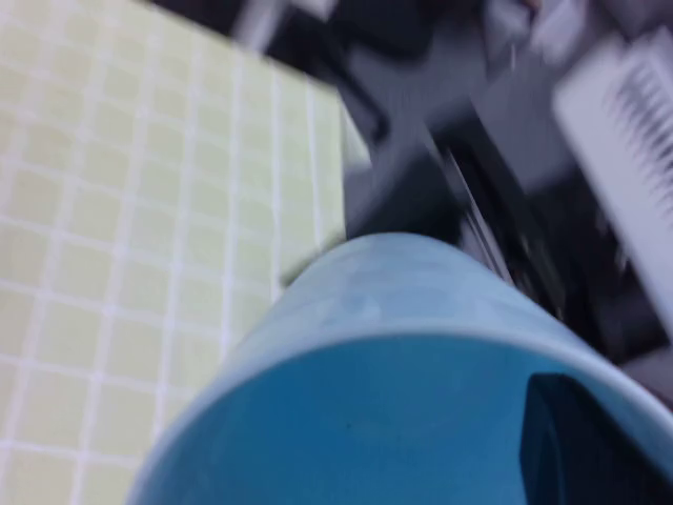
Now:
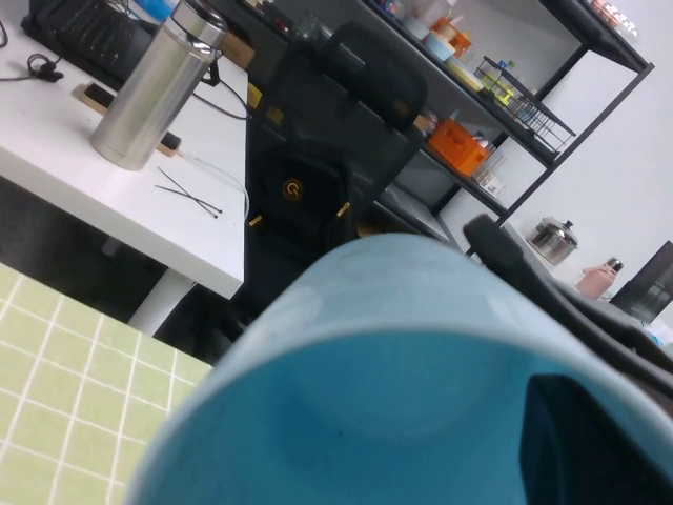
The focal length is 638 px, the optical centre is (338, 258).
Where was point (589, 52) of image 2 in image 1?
out of view
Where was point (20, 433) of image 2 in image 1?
[154, 156]
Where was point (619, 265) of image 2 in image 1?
out of view
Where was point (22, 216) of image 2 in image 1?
out of view
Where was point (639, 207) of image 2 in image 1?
out of view
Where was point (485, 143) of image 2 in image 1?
out of view
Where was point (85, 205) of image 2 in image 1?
out of view
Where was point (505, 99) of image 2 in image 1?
out of view
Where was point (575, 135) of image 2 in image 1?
out of view
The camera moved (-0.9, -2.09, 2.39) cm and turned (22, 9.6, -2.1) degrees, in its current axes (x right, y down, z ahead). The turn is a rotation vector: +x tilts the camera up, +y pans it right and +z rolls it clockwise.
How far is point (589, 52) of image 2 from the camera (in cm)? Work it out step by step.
Same point in image 1: out of view, so can't triangulate
Depth ≈ 268.0 cm
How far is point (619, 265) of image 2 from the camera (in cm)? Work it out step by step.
Same point in image 1: out of view, so can't triangulate
Depth ≈ 309.0 cm
